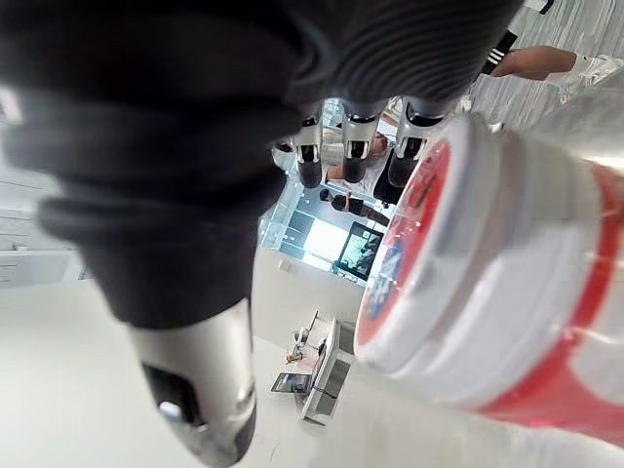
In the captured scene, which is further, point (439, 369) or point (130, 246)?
point (439, 369)

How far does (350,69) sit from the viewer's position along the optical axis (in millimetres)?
68

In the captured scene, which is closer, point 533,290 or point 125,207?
point 125,207

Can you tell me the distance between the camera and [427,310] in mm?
87

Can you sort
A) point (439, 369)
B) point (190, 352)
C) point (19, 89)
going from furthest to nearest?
1. point (439, 369)
2. point (190, 352)
3. point (19, 89)

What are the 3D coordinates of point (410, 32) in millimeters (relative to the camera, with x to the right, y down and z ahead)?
(22, -44, 61)

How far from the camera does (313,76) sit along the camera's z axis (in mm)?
62

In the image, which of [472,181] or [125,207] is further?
[472,181]

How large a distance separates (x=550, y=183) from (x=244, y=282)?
0.288 feet

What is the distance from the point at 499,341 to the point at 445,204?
0.04 metres

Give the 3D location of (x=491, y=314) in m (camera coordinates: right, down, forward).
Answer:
(0.052, 0.019, 0.081)

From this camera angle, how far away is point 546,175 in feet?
0.27

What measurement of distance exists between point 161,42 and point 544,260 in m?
0.10

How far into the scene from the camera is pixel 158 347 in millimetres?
65

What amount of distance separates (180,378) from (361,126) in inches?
5.49

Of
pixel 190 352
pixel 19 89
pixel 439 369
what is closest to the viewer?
pixel 19 89

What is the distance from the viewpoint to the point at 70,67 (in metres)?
0.04

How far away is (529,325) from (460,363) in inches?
0.83

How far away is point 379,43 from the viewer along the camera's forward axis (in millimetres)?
62

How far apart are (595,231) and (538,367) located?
0.128ft

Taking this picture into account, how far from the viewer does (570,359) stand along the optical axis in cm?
7.7

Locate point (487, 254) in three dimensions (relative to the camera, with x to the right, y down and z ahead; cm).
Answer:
(5.1, 0.3, 8.2)

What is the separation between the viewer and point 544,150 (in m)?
0.09
